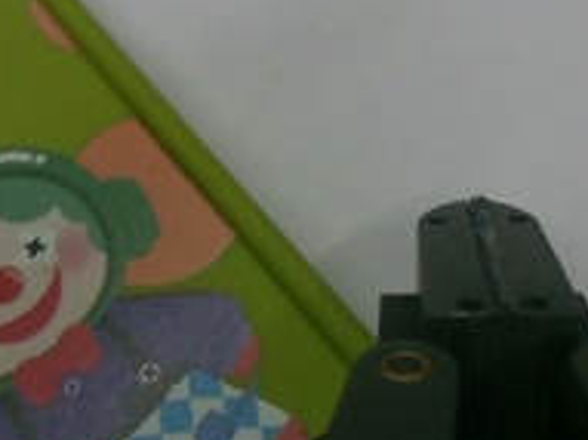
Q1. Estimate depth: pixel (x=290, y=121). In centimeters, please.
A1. Somewhere near 13.0 centimeters.

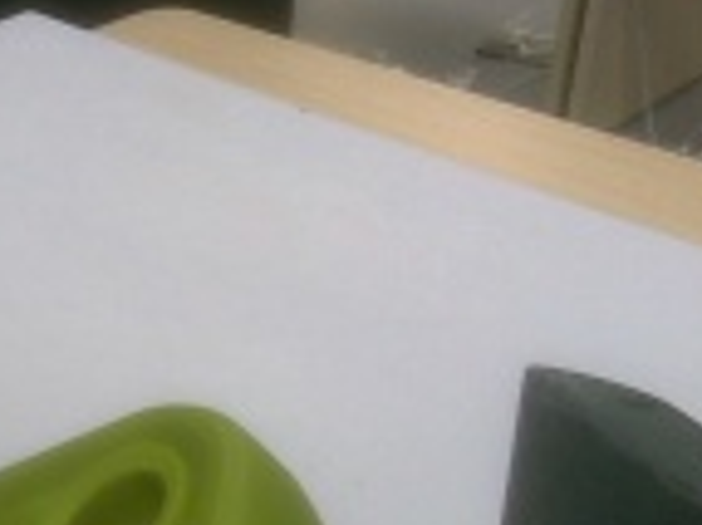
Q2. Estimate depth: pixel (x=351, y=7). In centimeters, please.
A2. Somewhere near 244.4 centimeters.

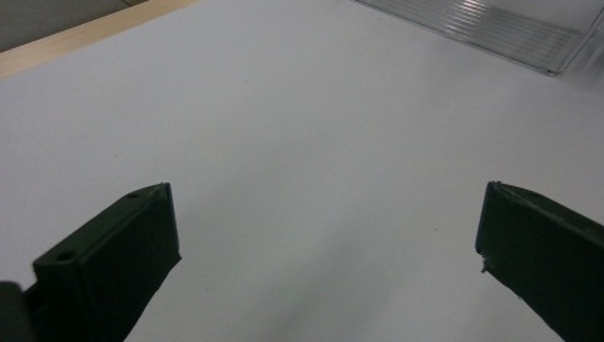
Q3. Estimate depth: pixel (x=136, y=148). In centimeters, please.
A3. Somewhere near 22.7 centimeters.

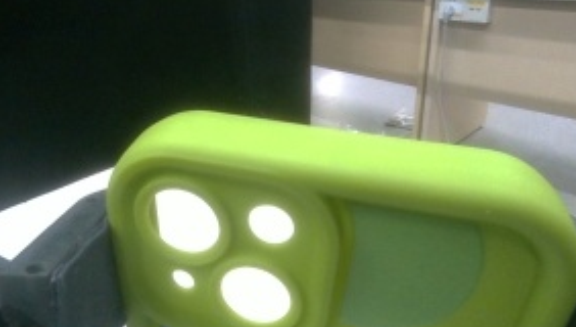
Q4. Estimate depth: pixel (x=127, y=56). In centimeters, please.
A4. Somewhere near 125.0 centimeters.

